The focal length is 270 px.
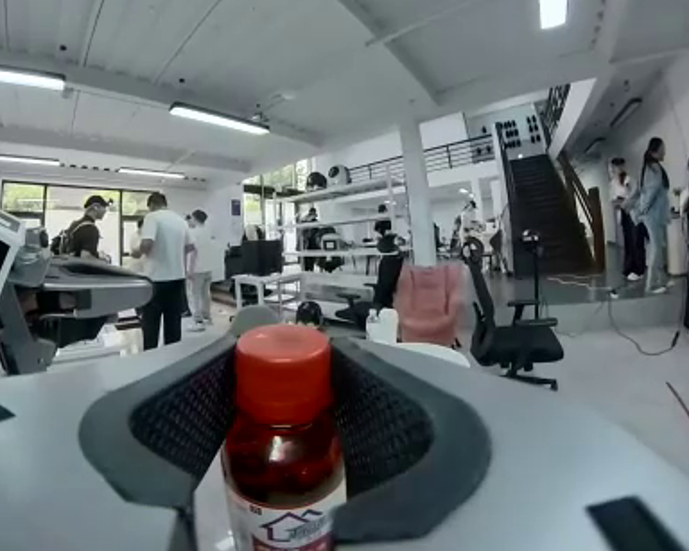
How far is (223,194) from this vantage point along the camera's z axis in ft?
17.70

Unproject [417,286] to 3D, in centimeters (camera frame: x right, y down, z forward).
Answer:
(75.7, 12.2, 293.2)

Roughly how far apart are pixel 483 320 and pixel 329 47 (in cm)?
245.3

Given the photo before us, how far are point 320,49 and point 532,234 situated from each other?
8.371ft

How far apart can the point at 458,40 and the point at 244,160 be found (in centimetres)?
421.3

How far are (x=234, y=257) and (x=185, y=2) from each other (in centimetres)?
349.6

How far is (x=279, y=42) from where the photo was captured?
1.66 metres

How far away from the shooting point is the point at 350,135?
12.197 ft

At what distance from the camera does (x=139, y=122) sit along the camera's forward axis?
253.2 centimetres

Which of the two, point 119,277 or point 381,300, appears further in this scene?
point 381,300

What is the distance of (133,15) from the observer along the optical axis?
3.137 feet

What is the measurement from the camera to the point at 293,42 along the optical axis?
66.49 inches

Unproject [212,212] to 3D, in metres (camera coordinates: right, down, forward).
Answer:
(-2.838, -1.291, 5.316)

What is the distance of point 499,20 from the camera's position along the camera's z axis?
1.57m

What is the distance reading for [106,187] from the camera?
4125 mm

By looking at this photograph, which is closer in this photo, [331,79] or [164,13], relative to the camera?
[164,13]

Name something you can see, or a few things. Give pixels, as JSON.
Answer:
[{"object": "small bottle", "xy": [286, 465]}]

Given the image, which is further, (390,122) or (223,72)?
(390,122)
